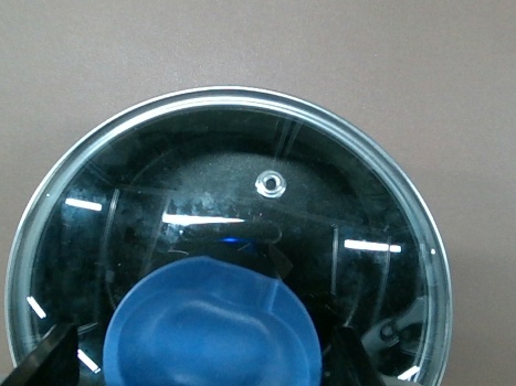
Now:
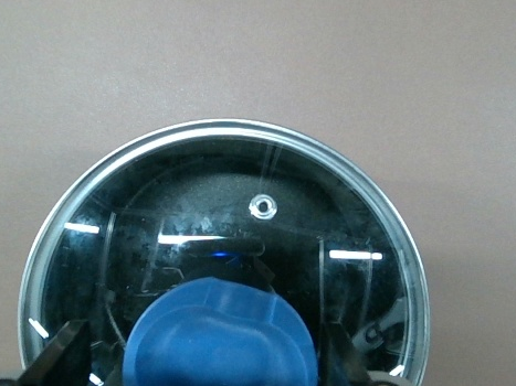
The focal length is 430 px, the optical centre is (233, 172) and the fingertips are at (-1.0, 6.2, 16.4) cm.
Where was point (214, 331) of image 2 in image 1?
[207, 317]
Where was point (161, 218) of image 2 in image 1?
[161, 193]
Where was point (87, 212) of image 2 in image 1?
[81, 182]
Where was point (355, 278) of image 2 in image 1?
[370, 268]
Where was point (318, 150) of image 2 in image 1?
[337, 126]
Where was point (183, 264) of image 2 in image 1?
[184, 243]
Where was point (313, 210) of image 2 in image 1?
[326, 192]
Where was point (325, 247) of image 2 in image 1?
[339, 236]
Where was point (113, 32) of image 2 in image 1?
out of view
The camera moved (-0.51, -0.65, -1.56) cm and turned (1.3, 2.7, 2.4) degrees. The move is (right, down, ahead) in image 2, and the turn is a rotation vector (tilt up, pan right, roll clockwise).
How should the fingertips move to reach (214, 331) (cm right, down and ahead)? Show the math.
In image 1: (207, 317)
Lens distortion: small
Without the rotation = (207, 317) rotated by (-1.3, -2.7, -2.4) degrees = (193, 330)
Disparity in x = 193 - 214 = -21 px
Pixels from centre = 193 - 233 = -40 px
Depth = (focal length * move right - pixels from centre * move ahead) / disparity = (430 * (-0.51) - (-40) * (-1.56)) / (-21) = (-219.3 - 62.4) / (-21) = -281.7 / (-21) = 13.4 cm
Right of the camera = (x - centre x) * depth / focal length = (214 - 233) * 13.4 / 430 = -0.6 cm
Down from the camera = (y - centre y) * depth / focal length = (331 - 172) * 13.4 / 430 = 5.0 cm
From the fingertips = (right, down, depth) - fingertips = (-0.6, 5.0, 13.4) - (-1.0, 6.2, 16.4) = (0.4, -1.2, -3.0) cm
Would the fingertips close on that exact spot? maybe
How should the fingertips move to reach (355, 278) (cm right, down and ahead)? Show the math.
In image 1: (370, 268)
Lens distortion: small
Without the rotation = (370, 268) rotated by (-1.3, -2.7, -2.4) degrees = (353, 272)
Disparity in y = 272 - 278 = -6 px, too small to triangulate
Depth by eye ≈ 20.0 cm
Right of the camera = (x - centre x) * depth / focal length = (355 - 233) * 20.0 / 430 = 5.7 cm
Down from the camera = (y - centre y) * depth / focal length = (278 - 172) * 20.0 / 430 = 4.9 cm
From the fingertips = (right, down, depth) - fingertips = (5.7, 4.9, 20.0) - (-1.0, 6.2, 16.4) = (6.7, -1.3, 3.6) cm
Would the fingertips close on that exact spot? no
